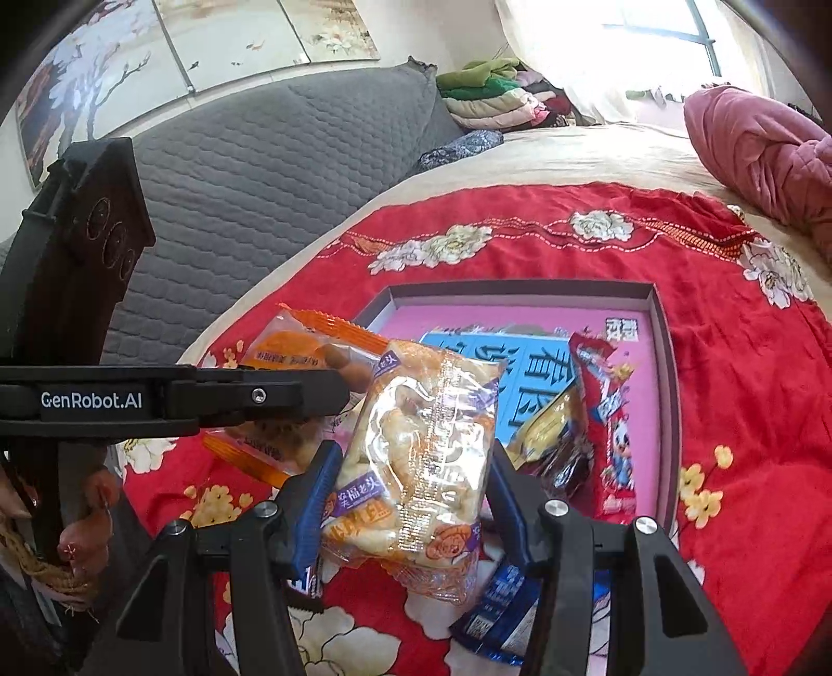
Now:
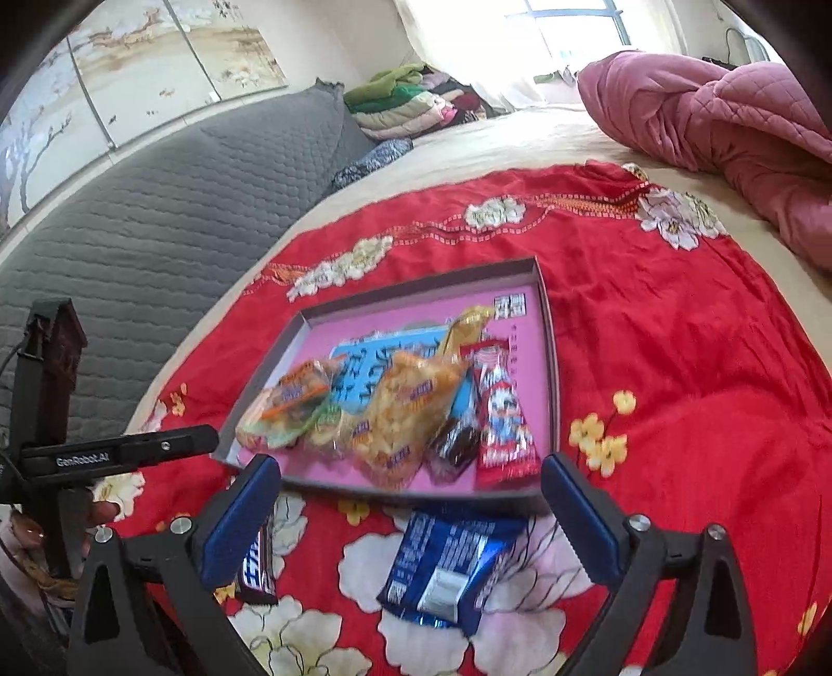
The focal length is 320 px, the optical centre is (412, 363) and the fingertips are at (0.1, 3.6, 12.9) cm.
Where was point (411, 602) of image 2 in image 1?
[494, 640]
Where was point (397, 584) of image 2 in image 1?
[483, 618]
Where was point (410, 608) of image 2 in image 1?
[489, 644]
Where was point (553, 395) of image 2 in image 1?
[667, 436]
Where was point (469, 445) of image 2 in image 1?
[585, 477]
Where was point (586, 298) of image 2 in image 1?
[699, 338]
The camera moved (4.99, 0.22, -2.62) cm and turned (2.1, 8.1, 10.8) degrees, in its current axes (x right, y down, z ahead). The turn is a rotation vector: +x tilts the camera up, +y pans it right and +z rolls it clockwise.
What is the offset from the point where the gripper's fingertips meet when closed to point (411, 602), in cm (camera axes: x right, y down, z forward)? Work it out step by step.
In image 1: (494, 640)
Lens distortion: too large to triangulate
Estimated depth ~ 13.2 cm
Right of the camera ~ -0.1 cm
Down from the camera ~ 12.4 cm
From the fingertips = (right, down, depth) - fingertips = (-0.1, 12.4, 13.2) - (0.1, 3.6, 12.9) = (-0.2, 8.8, 0.3) cm
Between the fingers? no
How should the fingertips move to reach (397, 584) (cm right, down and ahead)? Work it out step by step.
In image 1: (483, 618)
Lens distortion: too large to triangulate
Estimated depth ~ 14.4 cm
Right of the camera ~ -0.8 cm
Down from the camera ~ 12.0 cm
From the fingertips = (right, down, depth) - fingertips = (-0.8, 12.0, 14.4) - (0.1, 3.6, 12.9) = (-0.9, 8.4, 1.5) cm
Between the fingers? no
